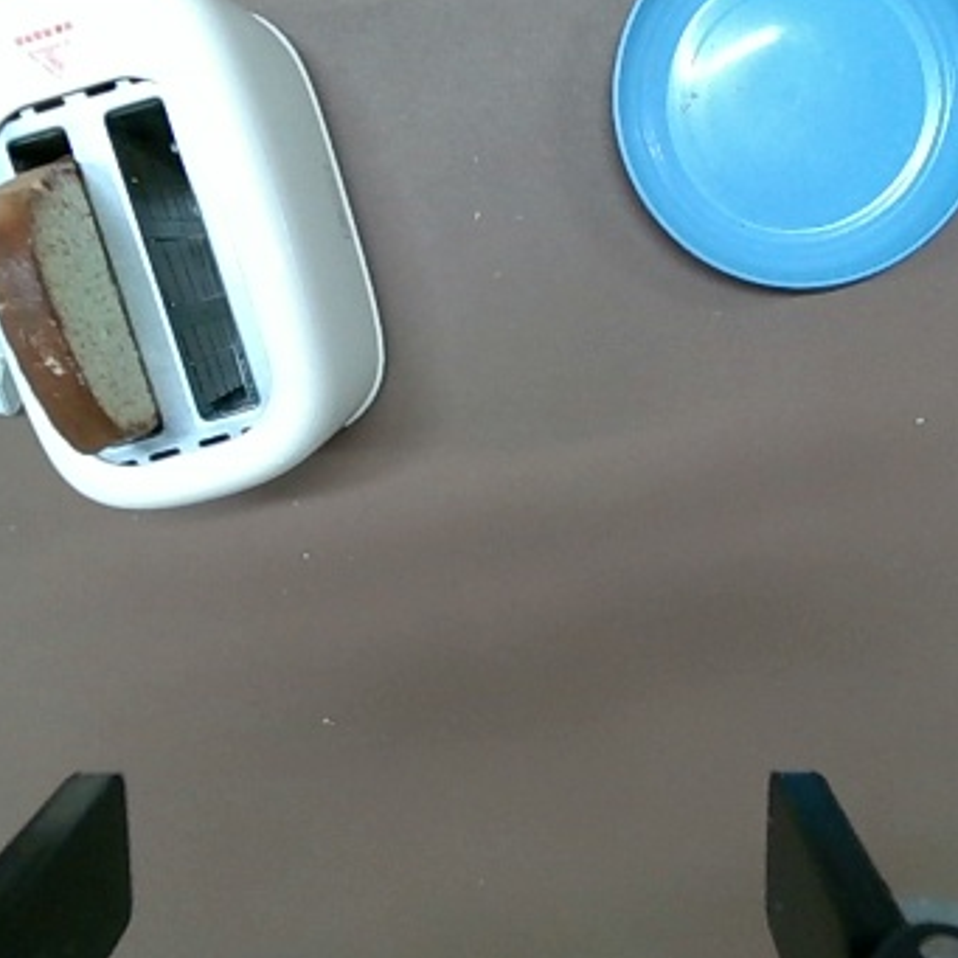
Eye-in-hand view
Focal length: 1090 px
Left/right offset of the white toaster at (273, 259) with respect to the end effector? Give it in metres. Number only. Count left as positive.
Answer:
0.089
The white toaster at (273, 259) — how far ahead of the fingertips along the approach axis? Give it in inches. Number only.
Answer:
11.1
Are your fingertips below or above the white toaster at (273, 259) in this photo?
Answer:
below
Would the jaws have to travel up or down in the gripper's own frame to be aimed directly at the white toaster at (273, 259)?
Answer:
up
